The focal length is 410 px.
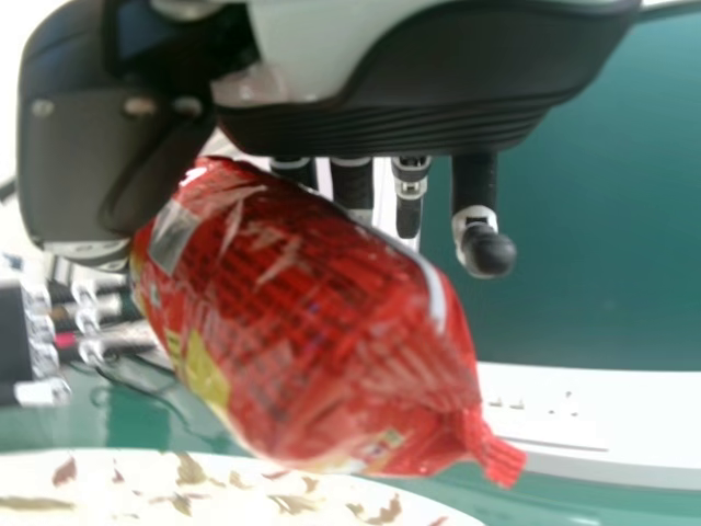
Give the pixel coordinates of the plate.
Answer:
[111, 483]

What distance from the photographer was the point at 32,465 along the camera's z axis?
0.176 metres

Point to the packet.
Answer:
(318, 319)
